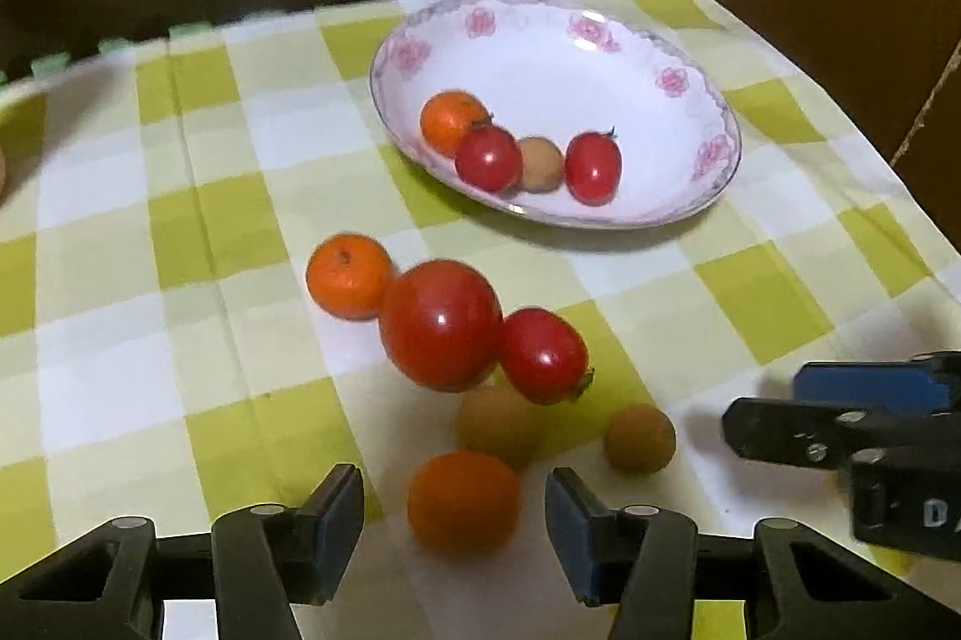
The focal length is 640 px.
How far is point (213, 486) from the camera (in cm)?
19.5
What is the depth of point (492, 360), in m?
0.217
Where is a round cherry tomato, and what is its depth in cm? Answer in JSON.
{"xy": [439, 314], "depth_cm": 20.4}
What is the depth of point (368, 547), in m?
0.193
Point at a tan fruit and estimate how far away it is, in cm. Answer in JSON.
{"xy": [641, 441], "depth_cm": 20.8}
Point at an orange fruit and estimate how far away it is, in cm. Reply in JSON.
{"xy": [462, 495], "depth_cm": 18.1}
